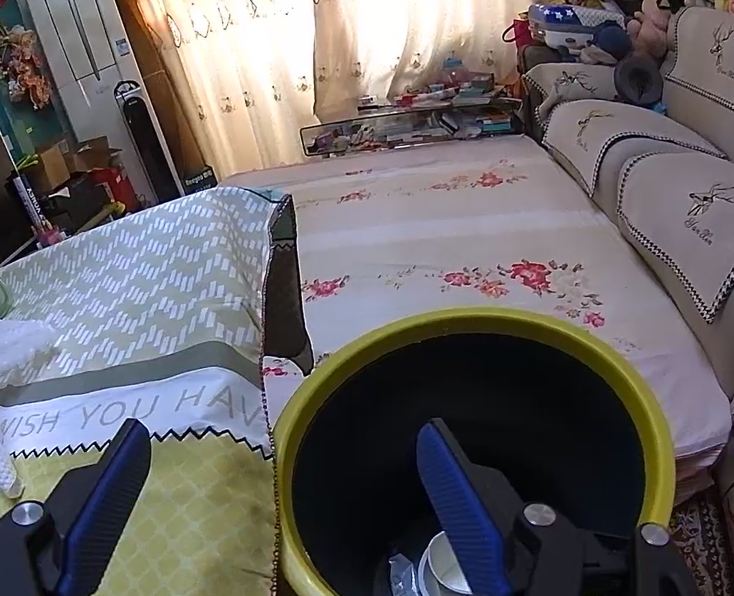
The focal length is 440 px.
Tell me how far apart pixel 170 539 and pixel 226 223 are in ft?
0.974

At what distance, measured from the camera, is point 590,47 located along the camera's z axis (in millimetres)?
1611

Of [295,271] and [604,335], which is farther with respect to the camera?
[604,335]

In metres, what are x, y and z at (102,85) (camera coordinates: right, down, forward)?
(-1.460, -1.270, 1.980)

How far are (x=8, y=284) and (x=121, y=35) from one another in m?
2.371

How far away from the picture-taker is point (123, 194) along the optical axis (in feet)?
6.913

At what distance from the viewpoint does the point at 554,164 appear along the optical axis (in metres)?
1.763

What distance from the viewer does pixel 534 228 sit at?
1.336 meters

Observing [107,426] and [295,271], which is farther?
[295,271]

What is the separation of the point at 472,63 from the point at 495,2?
44.0cm

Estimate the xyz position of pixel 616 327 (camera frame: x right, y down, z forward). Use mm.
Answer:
(594, 61, 912)

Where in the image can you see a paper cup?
(451,574)

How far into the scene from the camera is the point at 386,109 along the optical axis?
2.359 meters

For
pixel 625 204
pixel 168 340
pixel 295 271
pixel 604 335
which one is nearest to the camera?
pixel 168 340

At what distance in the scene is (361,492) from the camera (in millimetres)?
314

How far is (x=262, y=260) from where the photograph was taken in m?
0.403

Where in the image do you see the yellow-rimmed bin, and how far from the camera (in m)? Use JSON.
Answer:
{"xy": [536, 407], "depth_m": 0.294}

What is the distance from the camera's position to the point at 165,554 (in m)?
0.140

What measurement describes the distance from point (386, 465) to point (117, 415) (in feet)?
0.674
